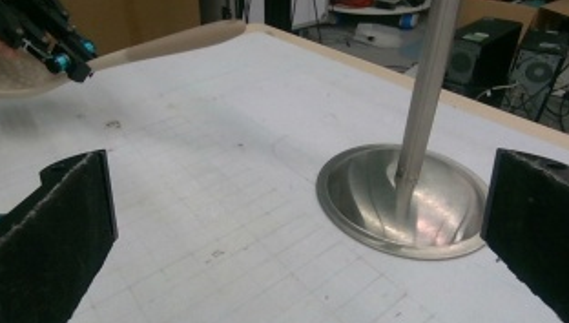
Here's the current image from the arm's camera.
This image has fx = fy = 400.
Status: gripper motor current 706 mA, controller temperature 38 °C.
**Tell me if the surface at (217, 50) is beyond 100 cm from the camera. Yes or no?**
No.

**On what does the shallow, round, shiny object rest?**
It rests on the tabletop.

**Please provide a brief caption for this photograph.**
A round metal dish and post between gripper fingers

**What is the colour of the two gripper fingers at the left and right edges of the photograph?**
Black

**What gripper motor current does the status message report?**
The reported gripper motor current is 706 mA.

